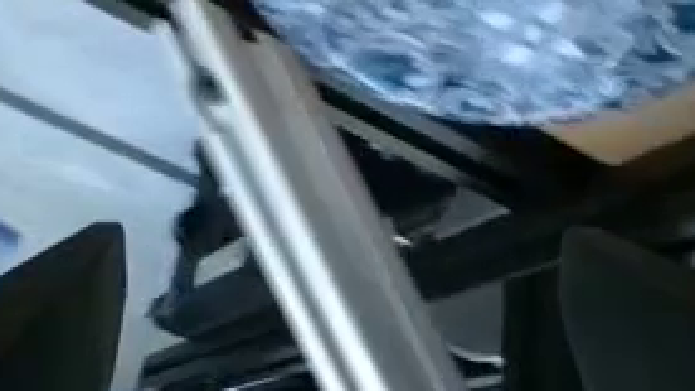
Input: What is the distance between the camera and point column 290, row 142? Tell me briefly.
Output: Seen from the camera, point column 290, row 142 lies at a depth of 6.6 inches.
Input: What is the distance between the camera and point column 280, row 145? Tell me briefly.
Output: Seen from the camera, point column 280, row 145 lies at a depth of 6.6 inches.
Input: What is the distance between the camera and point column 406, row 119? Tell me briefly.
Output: Seen from the camera, point column 406, row 119 lies at a depth of 7.4 inches.
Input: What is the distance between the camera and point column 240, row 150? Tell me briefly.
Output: Seen from the camera, point column 240, row 150 lies at a depth of 6.6 inches.
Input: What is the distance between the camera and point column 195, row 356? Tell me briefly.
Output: Seen from the camera, point column 195, row 356 lies at a depth of 14.1 inches.
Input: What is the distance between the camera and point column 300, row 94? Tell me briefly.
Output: Seen from the camera, point column 300, row 94 lies at a depth of 6.7 inches.
